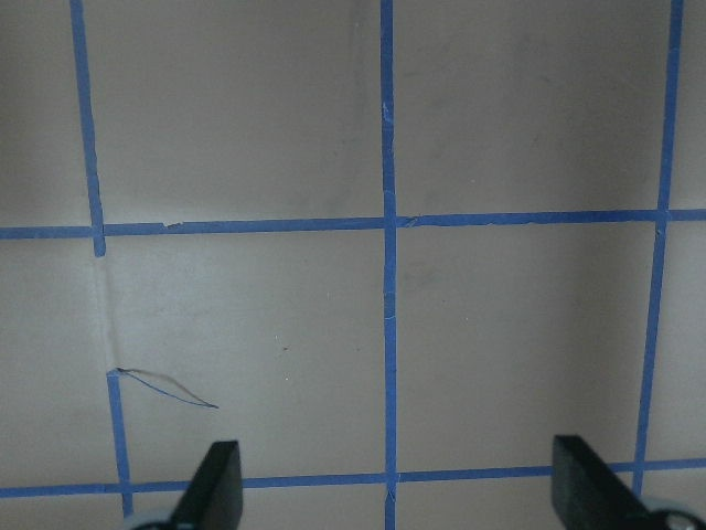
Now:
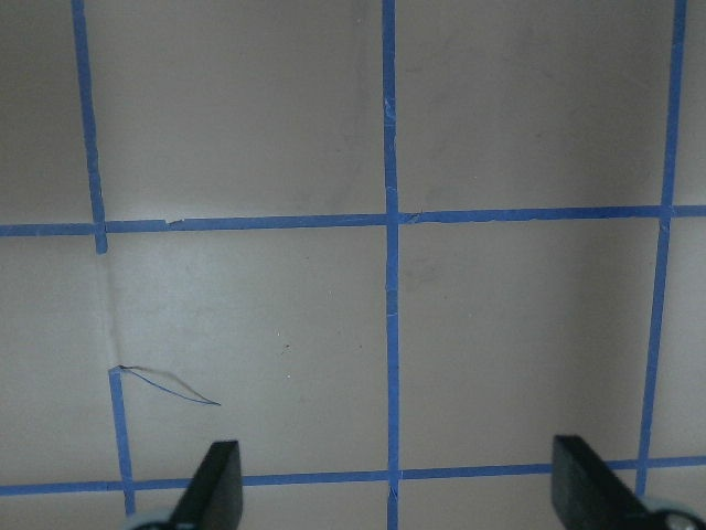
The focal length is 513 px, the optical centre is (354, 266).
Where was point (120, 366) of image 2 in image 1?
[118, 368]
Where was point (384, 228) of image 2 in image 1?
[382, 231]
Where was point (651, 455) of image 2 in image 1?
[647, 457]
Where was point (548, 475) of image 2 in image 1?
[548, 477]
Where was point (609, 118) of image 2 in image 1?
[606, 123]
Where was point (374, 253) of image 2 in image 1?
[372, 256]
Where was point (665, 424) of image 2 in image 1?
[662, 427]
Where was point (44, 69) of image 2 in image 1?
[43, 72]
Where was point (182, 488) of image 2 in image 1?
[181, 490]
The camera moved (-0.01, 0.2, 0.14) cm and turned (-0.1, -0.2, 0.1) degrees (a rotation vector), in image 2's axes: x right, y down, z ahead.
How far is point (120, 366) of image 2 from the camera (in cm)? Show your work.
In image 1: (118, 368)
Lens distortion: small
Without the rotation = (118, 368) rotated by (0.1, 0.2, -0.1) degrees = (120, 367)
Parallax in y = 367 − 366 = 1 px, too small to triangulate
Estimated depth ≈ 45.2 cm
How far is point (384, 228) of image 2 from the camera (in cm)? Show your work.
In image 1: (382, 231)
Lens distortion: small
Without the rotation = (382, 231) rotated by (0.1, 0.2, -0.1) degrees = (384, 230)
Parallax in y = 230 − 228 = 2 px, too small to triangulate
Estimated depth ≈ 43.5 cm
